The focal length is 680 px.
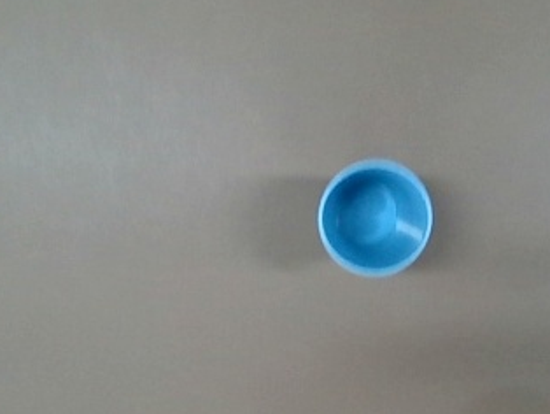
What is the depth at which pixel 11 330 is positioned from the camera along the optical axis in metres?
0.628

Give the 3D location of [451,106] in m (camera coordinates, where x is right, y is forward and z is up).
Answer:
(0.156, 0.598, 0.088)

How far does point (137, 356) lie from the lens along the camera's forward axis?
2.038 feet

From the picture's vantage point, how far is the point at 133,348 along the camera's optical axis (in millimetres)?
621

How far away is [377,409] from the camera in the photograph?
1.997ft

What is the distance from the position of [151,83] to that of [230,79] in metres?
0.069

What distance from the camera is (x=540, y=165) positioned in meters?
0.594

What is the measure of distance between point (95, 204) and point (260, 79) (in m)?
0.184

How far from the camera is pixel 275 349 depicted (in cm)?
61.3

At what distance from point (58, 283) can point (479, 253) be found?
38.1cm

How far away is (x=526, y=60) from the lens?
1.943 feet

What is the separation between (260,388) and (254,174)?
0.638 ft

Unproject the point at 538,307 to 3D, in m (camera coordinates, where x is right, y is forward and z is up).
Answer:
(0.239, 0.597, -0.091)

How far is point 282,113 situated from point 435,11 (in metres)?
0.159

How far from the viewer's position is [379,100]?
60.2 cm

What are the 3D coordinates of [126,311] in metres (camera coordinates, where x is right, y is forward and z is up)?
(-0.134, 0.621, -0.095)

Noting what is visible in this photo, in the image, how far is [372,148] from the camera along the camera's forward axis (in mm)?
603

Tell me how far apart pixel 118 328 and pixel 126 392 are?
0.195 feet
